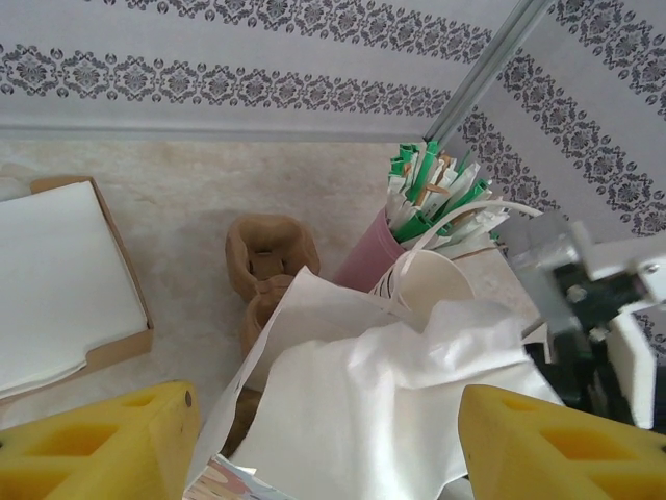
The real-world distance between point column 489, row 169 and point column 168, row 224 is approximately 64.8 centimeters.
Measured from the camera, point column 472, row 284 sits behind point column 532, row 385 by 52.8 centimeters.
The segment joining point column 280, row 115 and point column 532, row 385 has a length of 65.8 centimeters.
For point column 386, row 404 versus point column 489, row 169, the deeper object is point column 489, row 169.
The depth of point column 533, row 106 exceeds that of point column 168, row 224 by 21.5 centimeters.
Along the camera's viewing axis, point column 280, row 115 is 72.8 centimeters out.
